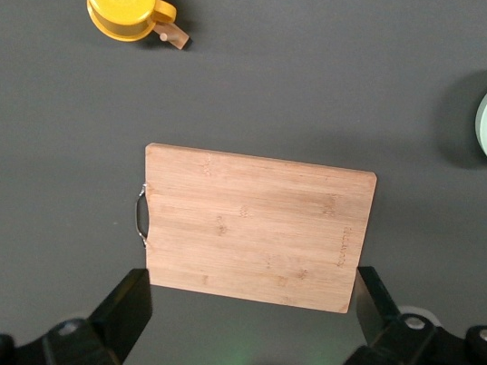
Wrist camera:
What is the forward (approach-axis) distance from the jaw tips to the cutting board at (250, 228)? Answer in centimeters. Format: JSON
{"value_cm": 35.7}

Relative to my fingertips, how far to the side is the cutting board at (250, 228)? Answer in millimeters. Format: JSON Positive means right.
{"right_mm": -29}

